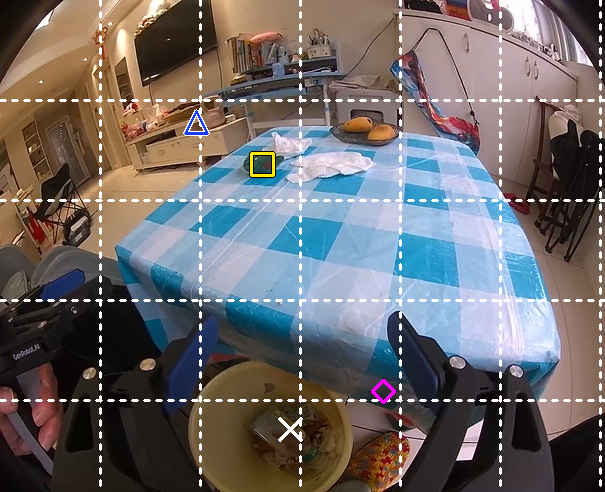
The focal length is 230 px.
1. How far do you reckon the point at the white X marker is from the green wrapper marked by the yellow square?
45.3 centimetres
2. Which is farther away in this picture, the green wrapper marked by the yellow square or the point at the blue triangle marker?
the point at the blue triangle marker
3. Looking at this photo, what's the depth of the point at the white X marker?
34.0 centimetres
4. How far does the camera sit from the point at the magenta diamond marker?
14.7 centimetres
